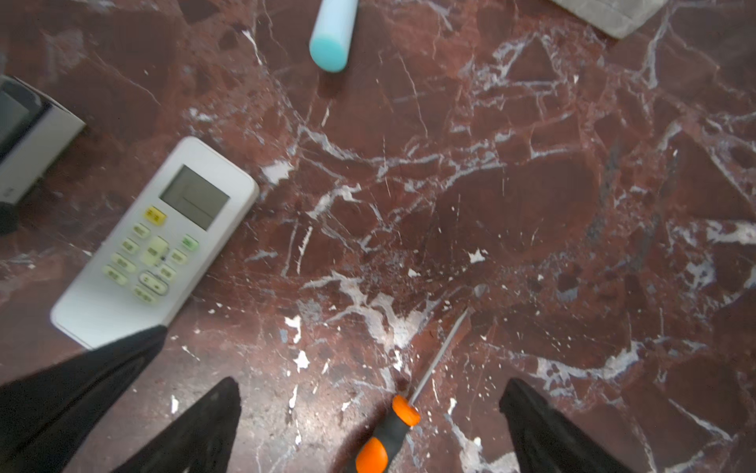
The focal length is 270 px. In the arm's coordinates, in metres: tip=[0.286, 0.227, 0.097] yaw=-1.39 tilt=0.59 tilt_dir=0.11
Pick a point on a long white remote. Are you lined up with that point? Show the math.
Long white remote: pixel (127, 294)
Where the gripper would land: (359, 333)
Gap right in the image ~ -0.142 m
Gap up in the image ~ 0.028 m
Image right, in the arm's axes = (cos(yaw), sin(yaw)) = (cos(-1.39), sin(-1.39)) = (0.180, -0.984)
Image up, in the arm's axes = (-sin(yaw), cos(yaw)) = (0.984, 0.180)
Move = gap right * image right + gap up * image up = -0.142 * (0.180, -0.984) + 0.028 * (0.984, 0.180) = (0.002, 0.145) m
New position = tip + move = (0.286, 0.227) + (0.002, 0.145) = (0.288, 0.372) m
Distance to move = sqrt(0.002**2 + 0.145**2) = 0.145 m
Lined up (within 0.02 m)? 0.145 >= 0.02, so no
